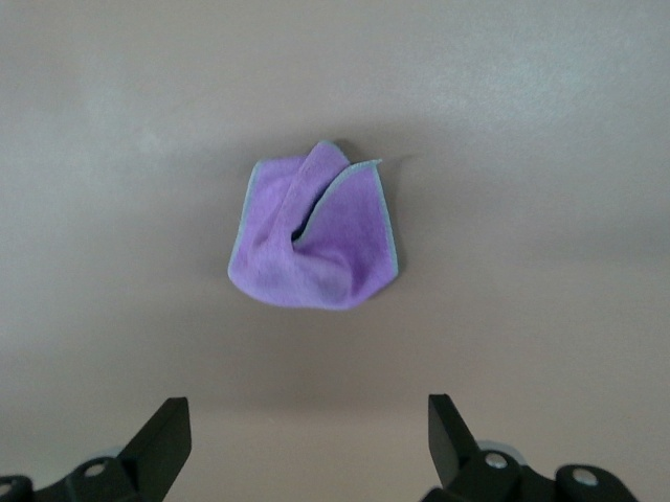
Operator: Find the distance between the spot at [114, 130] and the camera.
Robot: roughly 0.364 m
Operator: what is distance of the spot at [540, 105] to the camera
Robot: roughly 0.289 m
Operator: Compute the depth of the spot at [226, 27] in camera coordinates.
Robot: roughly 0.316 m
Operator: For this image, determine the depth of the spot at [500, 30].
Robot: roughly 0.280 m
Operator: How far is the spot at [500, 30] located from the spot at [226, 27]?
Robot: roughly 0.206 m
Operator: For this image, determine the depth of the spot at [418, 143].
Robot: roughly 0.316 m
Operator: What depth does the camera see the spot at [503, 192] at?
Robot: roughly 0.314 m
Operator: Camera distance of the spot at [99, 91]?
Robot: roughly 0.355 m
